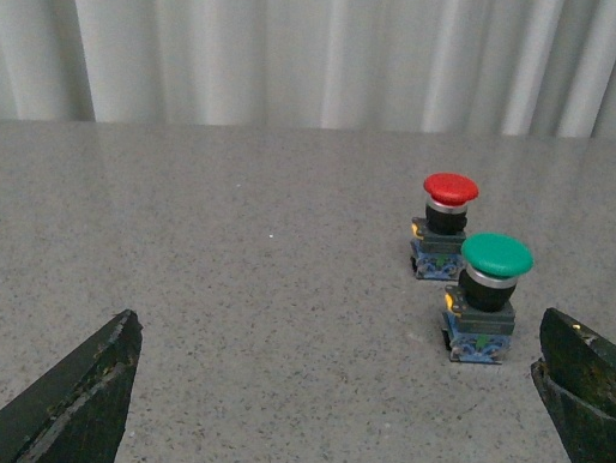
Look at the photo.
- Report the distance the red button near (448, 188) lies ahead of the fingertips along the gripper's heading. Answer in mm.
- 223 mm.
- Is the green button near (496, 254) beyond where the jaws end up after a 300 mm advance along their pointing direction?
- Nope.
- need to line the fingers up with the green button near (496, 254), which way, left or right?
- Right.
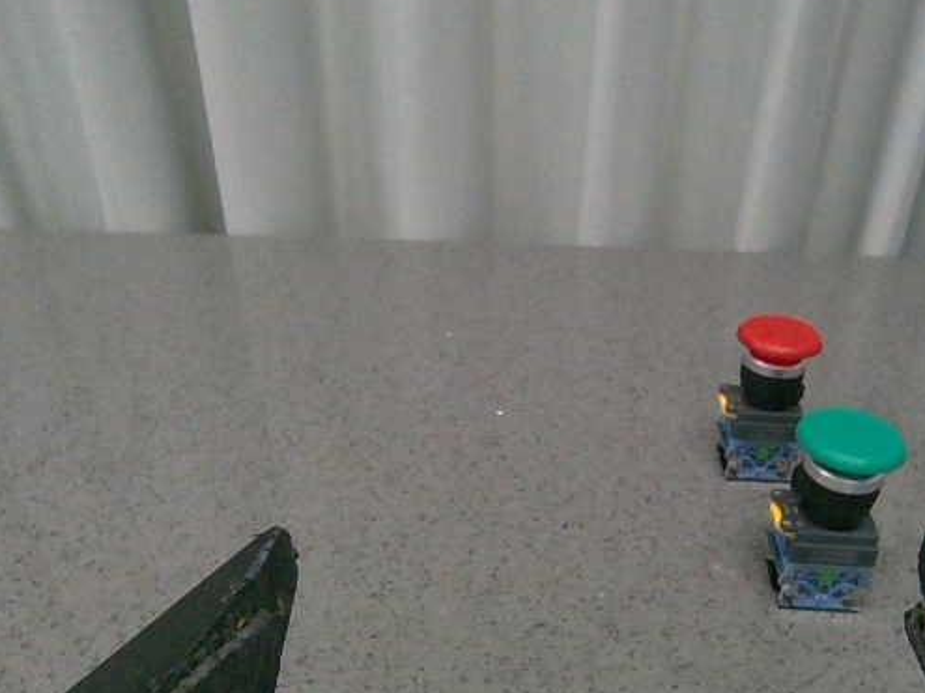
- Report the distance the green button near (847, 441) lies ahead of the fingertips along the gripper's heading. Answer in mm.
- 141 mm.
- Is the red button near (776, 339) beyond where the jaws end up after a 90 mm advance along their pointing direction?
- Yep.
- need to line the fingers up with the red button near (776, 339), which way, left or right?
- Right.
